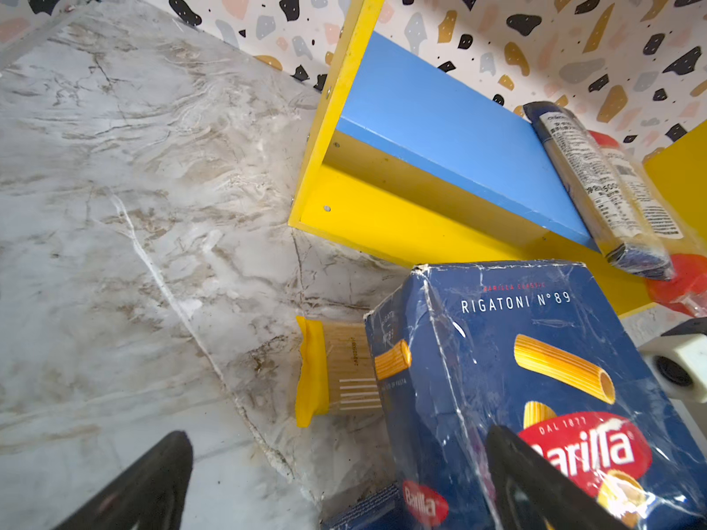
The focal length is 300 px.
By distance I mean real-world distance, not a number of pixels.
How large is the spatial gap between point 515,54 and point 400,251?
393 mm

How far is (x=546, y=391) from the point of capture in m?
0.159

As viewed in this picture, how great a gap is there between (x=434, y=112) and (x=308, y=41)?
0.319m

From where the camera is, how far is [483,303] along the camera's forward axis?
0.546ft

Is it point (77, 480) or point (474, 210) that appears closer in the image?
point (77, 480)

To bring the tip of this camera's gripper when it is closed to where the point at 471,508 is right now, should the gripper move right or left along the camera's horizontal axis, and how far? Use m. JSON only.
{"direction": "right", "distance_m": 0.054}

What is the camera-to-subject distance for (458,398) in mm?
139

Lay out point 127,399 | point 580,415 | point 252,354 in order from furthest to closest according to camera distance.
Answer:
1. point 252,354
2. point 127,399
3. point 580,415

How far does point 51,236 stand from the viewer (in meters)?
0.246

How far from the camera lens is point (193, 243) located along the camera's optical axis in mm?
296

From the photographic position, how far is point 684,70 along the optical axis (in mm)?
534

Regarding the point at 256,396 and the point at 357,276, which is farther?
the point at 357,276

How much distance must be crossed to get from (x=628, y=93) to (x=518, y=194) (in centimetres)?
44.6

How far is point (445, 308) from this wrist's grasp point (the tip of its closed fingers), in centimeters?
9.0

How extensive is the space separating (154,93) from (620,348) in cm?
51.7

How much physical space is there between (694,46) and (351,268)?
639 millimetres

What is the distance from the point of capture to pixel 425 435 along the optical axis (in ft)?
0.457

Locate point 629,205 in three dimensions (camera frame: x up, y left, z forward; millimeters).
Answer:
(59, -297, 340)

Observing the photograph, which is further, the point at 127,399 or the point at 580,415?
the point at 127,399

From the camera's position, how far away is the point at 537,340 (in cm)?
16.9

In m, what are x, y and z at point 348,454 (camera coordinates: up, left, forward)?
(-0.159, 0.005, 0.260)

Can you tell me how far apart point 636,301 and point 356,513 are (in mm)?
481

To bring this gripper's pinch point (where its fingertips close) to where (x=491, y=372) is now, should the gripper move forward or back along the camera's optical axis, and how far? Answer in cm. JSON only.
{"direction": "forward", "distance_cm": 6.1}

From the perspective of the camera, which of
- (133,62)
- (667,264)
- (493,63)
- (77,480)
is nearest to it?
(77,480)

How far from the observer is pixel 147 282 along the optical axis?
0.260 metres

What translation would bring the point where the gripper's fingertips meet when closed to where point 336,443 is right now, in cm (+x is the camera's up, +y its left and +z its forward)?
(-9.5, 1.1, 16.9)

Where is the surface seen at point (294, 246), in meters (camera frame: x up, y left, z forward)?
(0.019, 0.071, 0.346)
